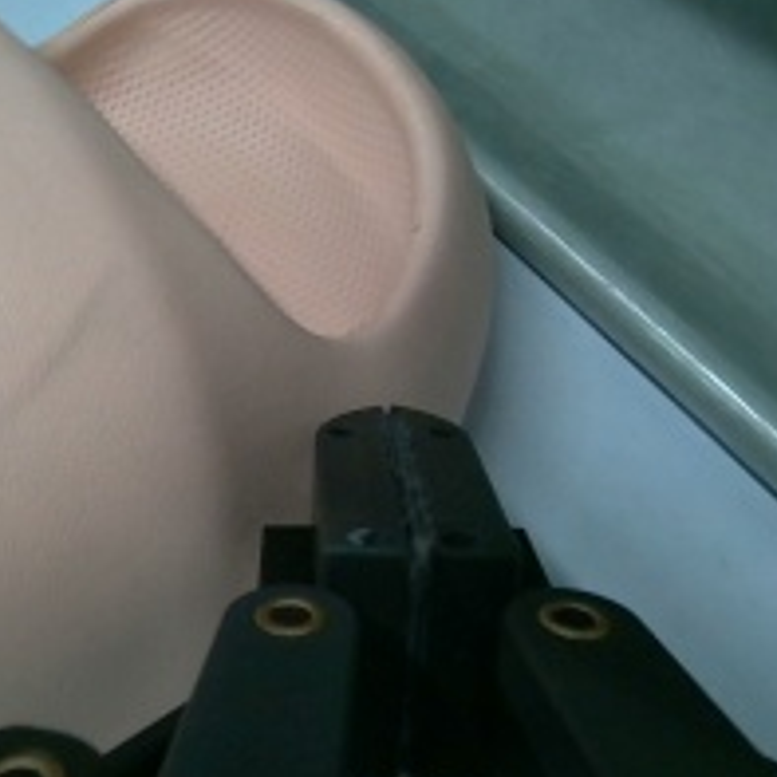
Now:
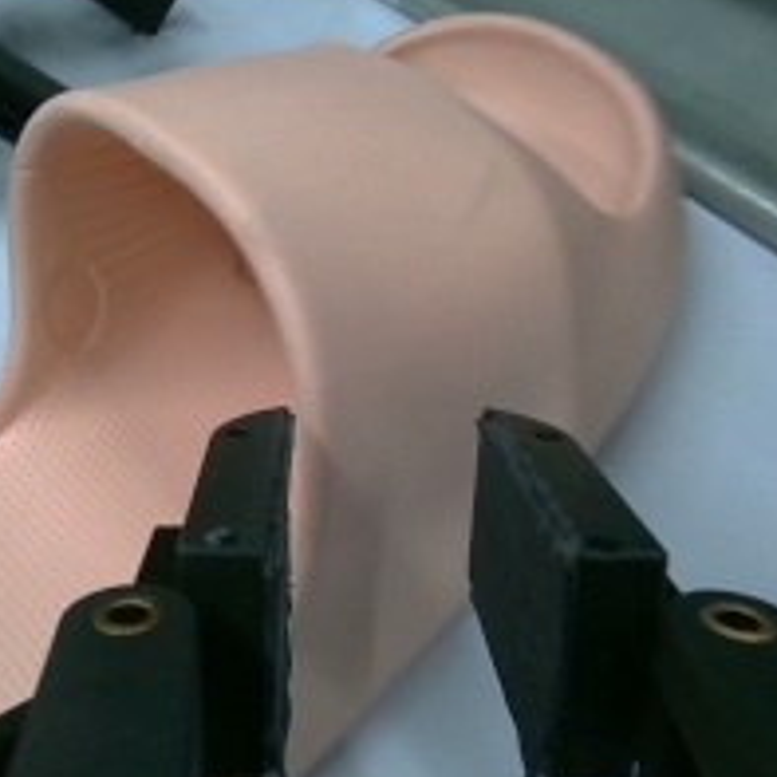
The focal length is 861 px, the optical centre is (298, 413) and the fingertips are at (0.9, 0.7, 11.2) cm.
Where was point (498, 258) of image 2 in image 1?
[63, 472]
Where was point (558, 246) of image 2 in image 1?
[190, 423]
